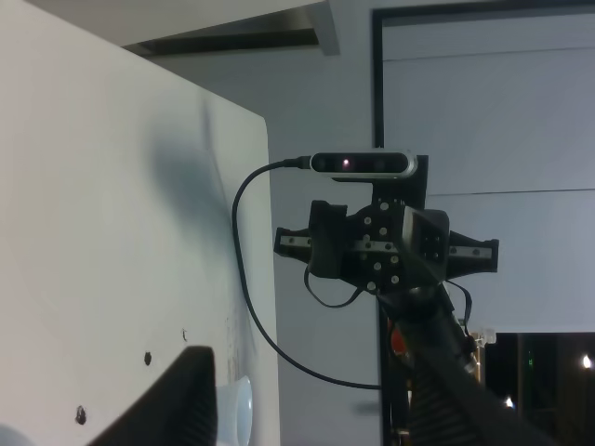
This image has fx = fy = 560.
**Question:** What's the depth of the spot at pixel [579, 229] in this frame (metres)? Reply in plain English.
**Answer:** 1.33 metres, roughly.

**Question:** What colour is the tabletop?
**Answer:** White

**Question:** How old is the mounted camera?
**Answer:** Can't tell from the photo

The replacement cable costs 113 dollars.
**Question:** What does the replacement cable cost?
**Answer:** The replacement cable costs 113 dollars.

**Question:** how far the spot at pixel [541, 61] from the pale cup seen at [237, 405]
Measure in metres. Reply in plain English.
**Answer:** They're about 1.10 metres apart.

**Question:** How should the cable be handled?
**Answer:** Gently, without pulling or snagging it

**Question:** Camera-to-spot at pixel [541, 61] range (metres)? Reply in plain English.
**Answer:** Looks like 1.31 metres.

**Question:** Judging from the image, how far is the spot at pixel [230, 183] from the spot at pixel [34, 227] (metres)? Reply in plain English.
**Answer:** It's about 0.39 metres.

